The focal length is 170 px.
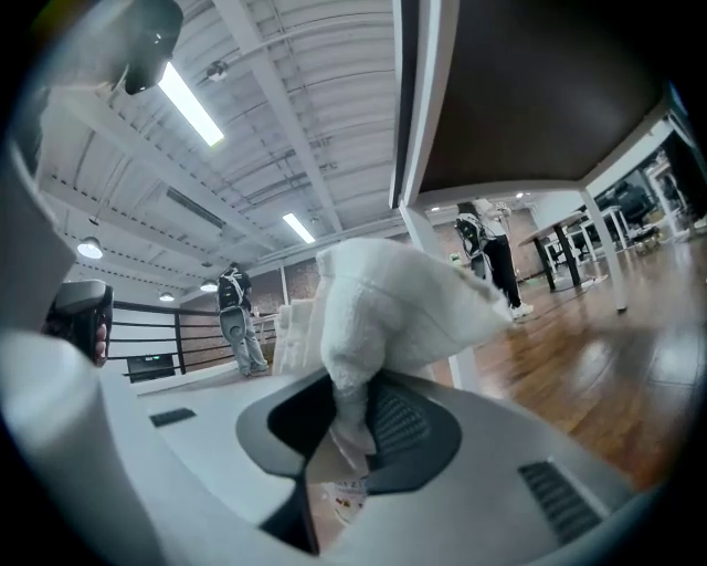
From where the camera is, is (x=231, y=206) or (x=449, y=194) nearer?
(x=449, y=194)

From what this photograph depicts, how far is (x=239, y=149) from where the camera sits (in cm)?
176.8

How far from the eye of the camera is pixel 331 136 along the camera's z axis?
203.6 cm

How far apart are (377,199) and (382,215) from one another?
787mm

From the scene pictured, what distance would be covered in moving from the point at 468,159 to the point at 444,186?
114 mm

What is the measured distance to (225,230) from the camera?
3345 millimetres

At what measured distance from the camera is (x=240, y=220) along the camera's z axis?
9.922ft

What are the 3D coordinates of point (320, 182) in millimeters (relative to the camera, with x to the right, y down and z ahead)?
(-541, -1658, 2553)

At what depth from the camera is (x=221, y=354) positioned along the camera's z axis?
2.22m

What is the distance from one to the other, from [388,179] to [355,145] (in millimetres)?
1182

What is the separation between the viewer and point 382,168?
2890 millimetres

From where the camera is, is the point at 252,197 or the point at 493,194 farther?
the point at 252,197

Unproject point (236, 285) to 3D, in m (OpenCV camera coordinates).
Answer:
(-1.521, 0.064, 1.927)

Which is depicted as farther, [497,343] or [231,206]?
[231,206]

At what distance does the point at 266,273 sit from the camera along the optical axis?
4.74 m

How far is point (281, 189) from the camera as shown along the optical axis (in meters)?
2.80

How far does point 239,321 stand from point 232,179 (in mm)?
2340

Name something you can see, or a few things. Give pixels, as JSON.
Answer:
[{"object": "cloth", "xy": [386, 308]}]
